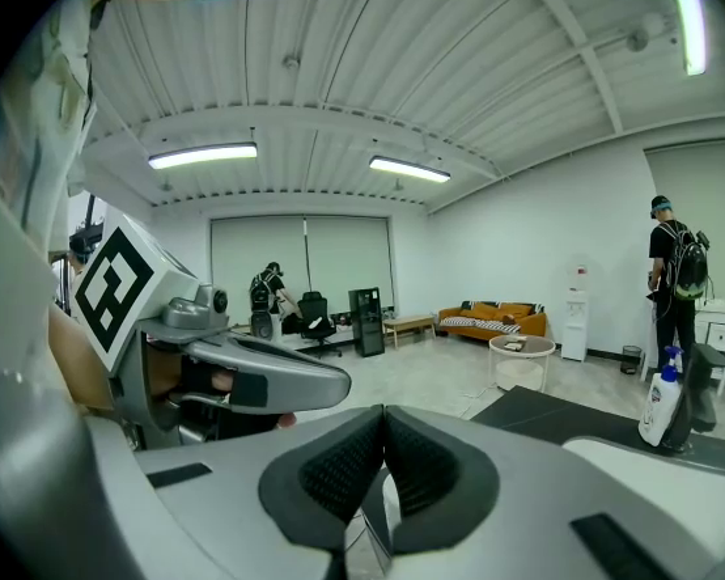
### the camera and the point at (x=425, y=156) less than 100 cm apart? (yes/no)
No

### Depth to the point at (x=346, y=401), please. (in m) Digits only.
1.827

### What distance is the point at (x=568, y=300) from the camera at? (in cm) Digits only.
168.3

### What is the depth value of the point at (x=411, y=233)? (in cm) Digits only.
427.5

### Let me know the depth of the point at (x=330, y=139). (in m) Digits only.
2.236

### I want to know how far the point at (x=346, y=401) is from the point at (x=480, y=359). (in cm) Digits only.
185.2

